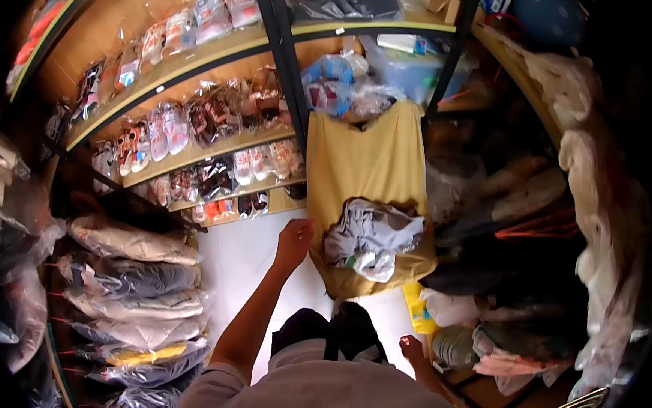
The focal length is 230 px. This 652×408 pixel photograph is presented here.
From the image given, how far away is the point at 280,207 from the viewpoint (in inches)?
58.76

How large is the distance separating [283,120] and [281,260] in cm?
49.9

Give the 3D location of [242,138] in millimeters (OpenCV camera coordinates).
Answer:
(-288, -225, 734)

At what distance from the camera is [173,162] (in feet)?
2.465

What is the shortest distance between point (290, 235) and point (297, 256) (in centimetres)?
4.8

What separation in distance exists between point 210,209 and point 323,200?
0.942m

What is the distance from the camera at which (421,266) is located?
0.916 m

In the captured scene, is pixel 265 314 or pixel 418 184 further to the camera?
pixel 418 184

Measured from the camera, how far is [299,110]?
0.648 meters

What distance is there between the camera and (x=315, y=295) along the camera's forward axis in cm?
140.7

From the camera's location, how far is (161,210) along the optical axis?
3.655 feet

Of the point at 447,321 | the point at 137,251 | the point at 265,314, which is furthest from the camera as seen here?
the point at 447,321

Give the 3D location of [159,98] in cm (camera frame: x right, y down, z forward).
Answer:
(-75.9, -48.7, 76.3)

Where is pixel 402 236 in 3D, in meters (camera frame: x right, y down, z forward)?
(0.340, 0.144, 0.970)

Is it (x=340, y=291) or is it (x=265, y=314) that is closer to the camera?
(x=265, y=314)

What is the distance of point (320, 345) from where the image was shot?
50.4 centimetres

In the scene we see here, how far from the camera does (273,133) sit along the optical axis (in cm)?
73.6

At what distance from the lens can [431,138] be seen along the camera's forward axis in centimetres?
101.8

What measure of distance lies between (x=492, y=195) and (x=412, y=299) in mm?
787

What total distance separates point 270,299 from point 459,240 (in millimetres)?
925

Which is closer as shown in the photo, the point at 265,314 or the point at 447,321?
the point at 265,314

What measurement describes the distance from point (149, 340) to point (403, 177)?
1.296 metres

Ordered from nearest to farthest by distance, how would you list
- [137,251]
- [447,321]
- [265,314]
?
[265,314], [137,251], [447,321]
